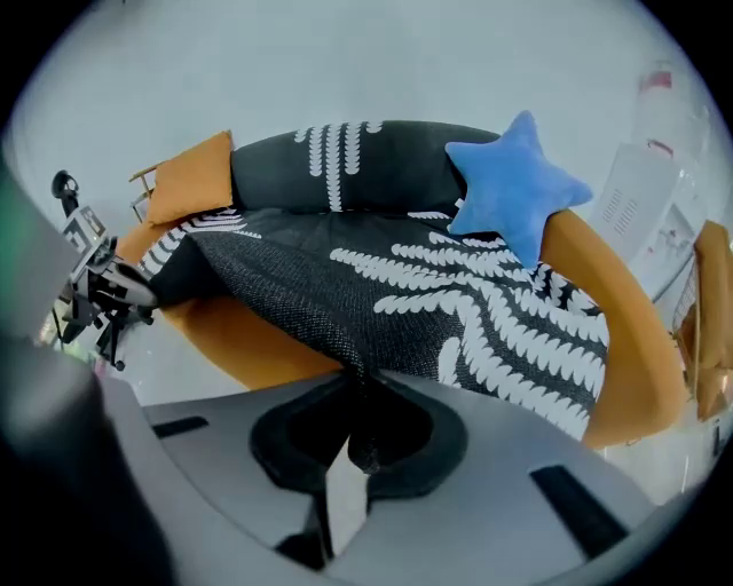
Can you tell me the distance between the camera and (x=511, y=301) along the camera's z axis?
23.4cm

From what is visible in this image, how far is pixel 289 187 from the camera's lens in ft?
1.784

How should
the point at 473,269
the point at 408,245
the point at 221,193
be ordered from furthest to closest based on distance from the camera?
the point at 221,193
the point at 408,245
the point at 473,269

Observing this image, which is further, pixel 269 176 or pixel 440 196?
pixel 269 176

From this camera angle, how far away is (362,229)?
429mm

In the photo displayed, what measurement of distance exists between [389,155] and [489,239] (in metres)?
0.349

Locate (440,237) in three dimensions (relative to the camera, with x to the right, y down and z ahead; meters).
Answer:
(0.167, -0.118, 0.371)

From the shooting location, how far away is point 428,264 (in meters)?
0.315

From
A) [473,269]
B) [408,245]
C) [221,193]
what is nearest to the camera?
[473,269]

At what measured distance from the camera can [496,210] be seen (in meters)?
0.309

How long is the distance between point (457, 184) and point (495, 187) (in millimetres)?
127

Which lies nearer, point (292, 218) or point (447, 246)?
point (447, 246)

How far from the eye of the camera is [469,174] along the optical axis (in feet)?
1.081

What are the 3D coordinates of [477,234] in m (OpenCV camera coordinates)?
(0.287, -0.144, 0.400)

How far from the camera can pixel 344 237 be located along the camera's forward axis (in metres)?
0.399

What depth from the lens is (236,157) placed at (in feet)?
1.662

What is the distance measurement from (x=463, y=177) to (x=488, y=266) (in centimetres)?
26.5

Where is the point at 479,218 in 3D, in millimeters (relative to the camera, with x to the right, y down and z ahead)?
(262, -166, 348)

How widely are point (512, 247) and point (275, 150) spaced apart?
2.563ft

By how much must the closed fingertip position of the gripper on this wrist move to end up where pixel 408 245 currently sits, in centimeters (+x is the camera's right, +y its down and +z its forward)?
(9.6, -14.8, 25.9)

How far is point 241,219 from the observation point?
560mm

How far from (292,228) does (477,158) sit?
1.682ft

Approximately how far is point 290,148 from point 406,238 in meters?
0.509

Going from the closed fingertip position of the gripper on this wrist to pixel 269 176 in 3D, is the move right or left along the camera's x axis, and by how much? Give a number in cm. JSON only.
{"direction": "left", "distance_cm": 36.1}

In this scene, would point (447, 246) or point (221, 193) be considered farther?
point (221, 193)

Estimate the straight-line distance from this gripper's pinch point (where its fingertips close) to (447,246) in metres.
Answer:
0.330
